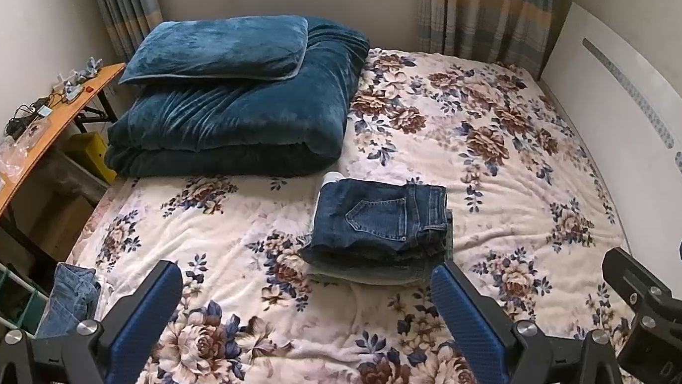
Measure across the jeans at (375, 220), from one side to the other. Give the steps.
Real span: about 21.6 cm
Edges: (372, 283), (378, 182)
Apparent span = sqrt((378 - 372)^2 + (283 - 182)^2) = 101 px
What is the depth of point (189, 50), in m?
0.940
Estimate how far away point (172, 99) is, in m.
0.905
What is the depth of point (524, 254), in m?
0.613
